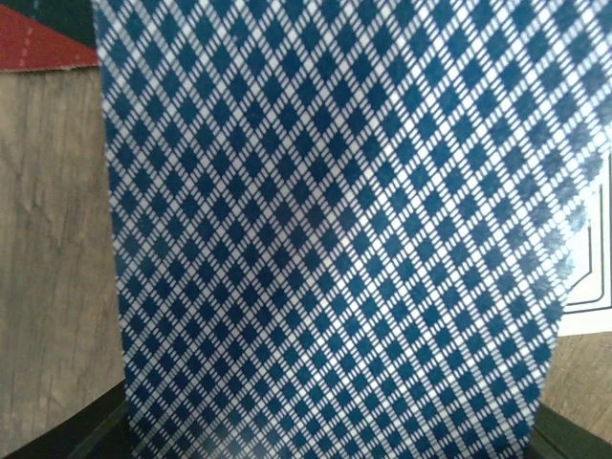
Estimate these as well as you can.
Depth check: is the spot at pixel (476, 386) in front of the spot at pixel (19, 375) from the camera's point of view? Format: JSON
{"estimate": true}

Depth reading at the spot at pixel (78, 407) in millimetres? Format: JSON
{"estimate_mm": 117}

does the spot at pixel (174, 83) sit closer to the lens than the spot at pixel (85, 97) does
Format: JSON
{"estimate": true}

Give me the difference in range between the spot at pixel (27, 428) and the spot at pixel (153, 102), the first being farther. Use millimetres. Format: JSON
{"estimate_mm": 81}

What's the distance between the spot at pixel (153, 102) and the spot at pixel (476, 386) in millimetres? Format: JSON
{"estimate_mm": 51}

